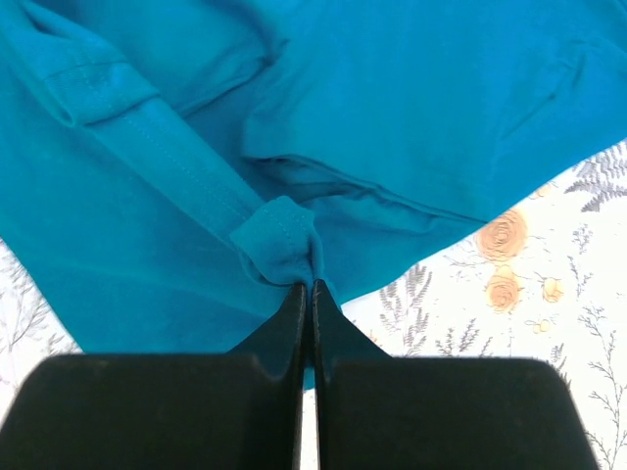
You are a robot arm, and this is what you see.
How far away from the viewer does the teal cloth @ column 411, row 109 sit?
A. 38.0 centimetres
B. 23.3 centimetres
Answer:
B
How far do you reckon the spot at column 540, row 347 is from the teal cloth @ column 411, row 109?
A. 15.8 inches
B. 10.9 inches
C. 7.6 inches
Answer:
C
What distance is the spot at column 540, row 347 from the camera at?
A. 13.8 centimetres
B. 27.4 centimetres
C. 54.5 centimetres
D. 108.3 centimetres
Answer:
B
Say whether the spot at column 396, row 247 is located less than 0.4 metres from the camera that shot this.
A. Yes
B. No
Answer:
A
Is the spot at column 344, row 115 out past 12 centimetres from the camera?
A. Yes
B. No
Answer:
A
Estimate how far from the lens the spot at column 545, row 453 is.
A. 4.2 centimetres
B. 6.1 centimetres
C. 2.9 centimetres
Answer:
C
